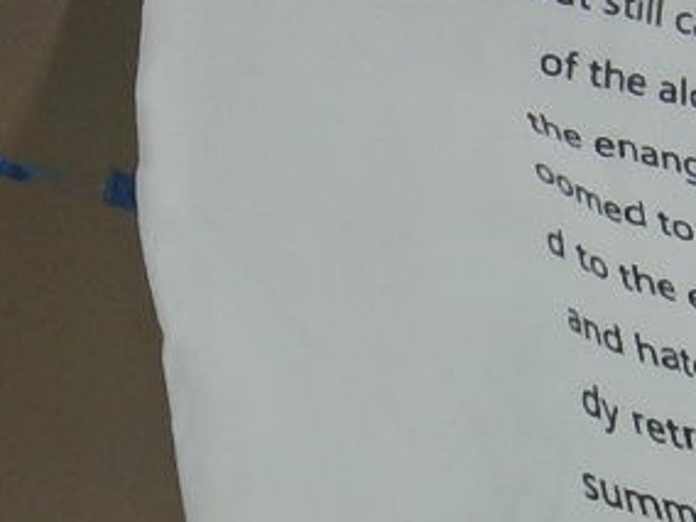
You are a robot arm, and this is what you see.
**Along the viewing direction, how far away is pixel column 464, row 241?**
It's roughly 27.8 cm from the lens.

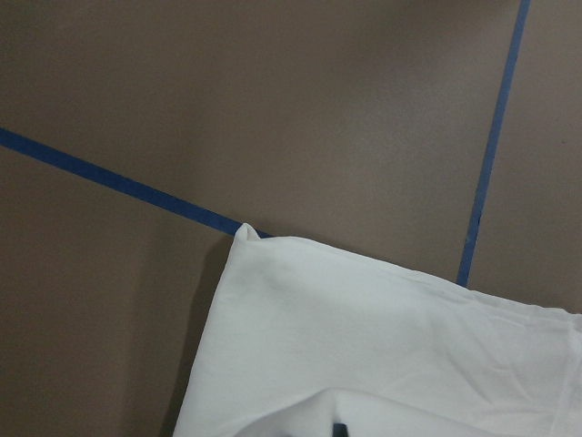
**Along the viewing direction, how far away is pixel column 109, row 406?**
It's roughly 24.8 cm from the lens.

